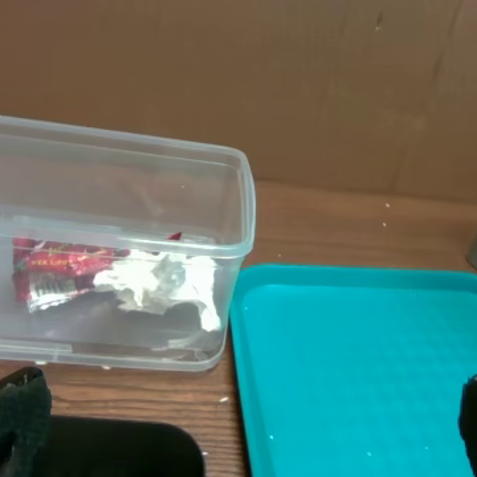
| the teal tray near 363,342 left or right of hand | right |
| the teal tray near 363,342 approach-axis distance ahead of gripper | 0.22m |
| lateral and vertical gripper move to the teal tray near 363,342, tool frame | right 0.09m / down 0.16m |
